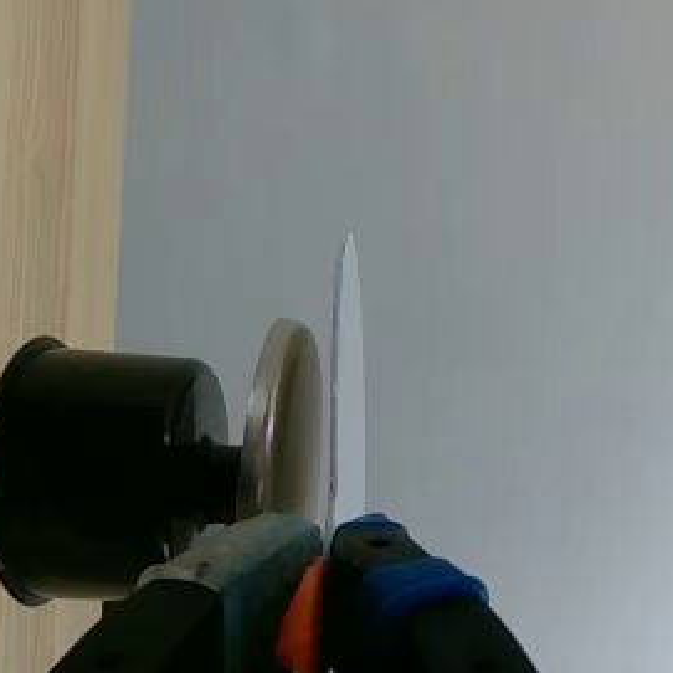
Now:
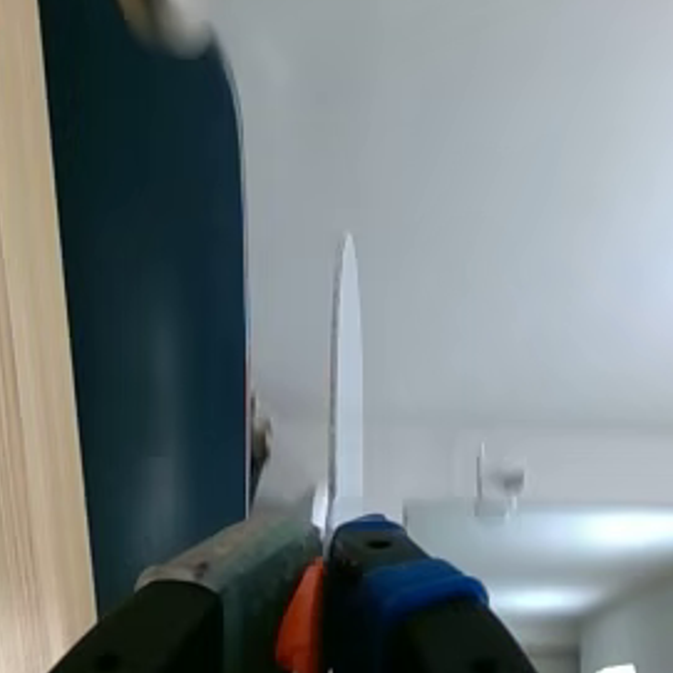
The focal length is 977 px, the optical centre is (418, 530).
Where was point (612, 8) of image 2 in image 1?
[592, 453]
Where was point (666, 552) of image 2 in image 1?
out of view
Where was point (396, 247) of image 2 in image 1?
hidden
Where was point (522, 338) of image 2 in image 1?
out of view
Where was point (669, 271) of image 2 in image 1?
out of view
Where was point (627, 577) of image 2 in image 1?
out of view
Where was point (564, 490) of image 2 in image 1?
out of view
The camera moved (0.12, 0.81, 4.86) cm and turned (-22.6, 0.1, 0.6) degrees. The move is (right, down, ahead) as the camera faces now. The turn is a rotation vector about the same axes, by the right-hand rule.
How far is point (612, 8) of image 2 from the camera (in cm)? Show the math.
Same point in image 1: (592, 453)
Lens distortion: too large to triangulate
Depth ~ 119.4 cm
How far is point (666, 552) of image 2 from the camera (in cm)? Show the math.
Same point in image 1: out of view, so can't triangulate
Depth ~ 286.5 cm
